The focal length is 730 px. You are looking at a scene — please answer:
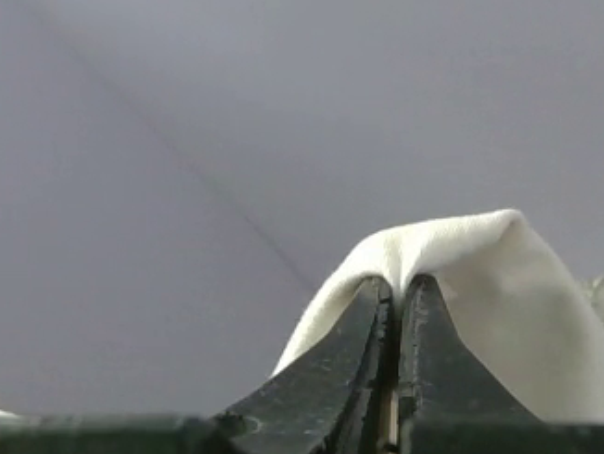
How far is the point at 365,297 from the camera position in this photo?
12.7cm

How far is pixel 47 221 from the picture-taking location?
0.988 meters

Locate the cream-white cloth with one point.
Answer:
(534, 304)

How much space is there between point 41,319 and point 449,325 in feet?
3.004

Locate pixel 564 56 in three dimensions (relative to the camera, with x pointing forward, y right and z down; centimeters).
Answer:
(70.4, 26.5, -17.3)

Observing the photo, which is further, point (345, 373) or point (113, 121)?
point (113, 121)

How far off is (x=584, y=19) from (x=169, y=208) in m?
0.662

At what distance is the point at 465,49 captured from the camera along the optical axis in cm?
75.5

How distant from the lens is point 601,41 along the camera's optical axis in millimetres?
672

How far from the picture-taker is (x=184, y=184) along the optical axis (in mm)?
1130

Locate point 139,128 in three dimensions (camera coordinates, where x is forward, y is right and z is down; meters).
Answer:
(1.101, -0.230, -0.143)

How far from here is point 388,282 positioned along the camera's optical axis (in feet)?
0.454

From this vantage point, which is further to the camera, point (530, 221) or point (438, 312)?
point (530, 221)

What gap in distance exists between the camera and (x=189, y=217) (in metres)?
1.126

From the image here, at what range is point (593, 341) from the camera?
17.0 cm

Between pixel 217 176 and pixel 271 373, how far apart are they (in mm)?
314

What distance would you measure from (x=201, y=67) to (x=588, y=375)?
85.7cm

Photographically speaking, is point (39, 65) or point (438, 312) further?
point (39, 65)
